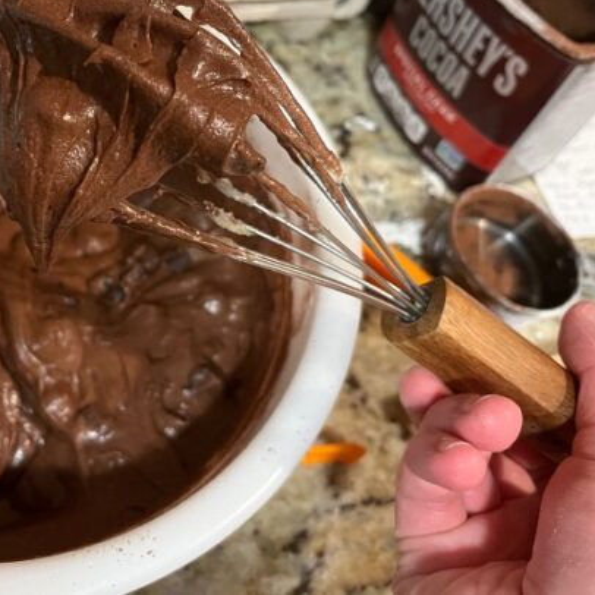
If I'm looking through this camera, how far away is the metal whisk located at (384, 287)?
approximately 35.3 centimetres
